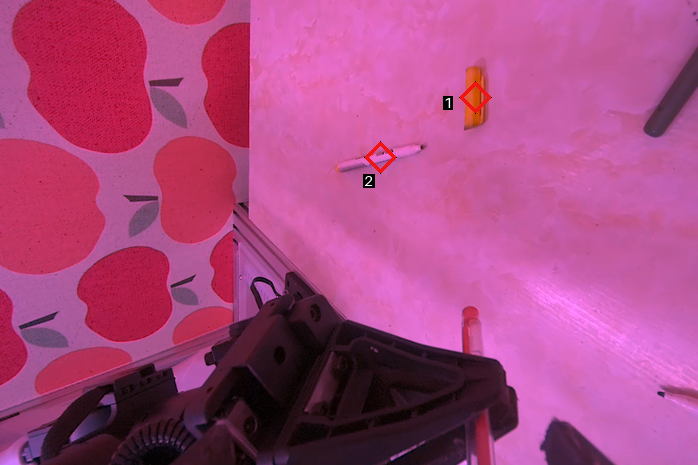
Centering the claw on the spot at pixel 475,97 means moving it 2.6 inches right and 2.5 inches up.
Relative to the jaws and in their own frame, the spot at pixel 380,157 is 0.4 inches left, 0.2 inches up and 11.3 inches forward.
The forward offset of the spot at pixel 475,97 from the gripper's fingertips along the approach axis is 8.8 inches.
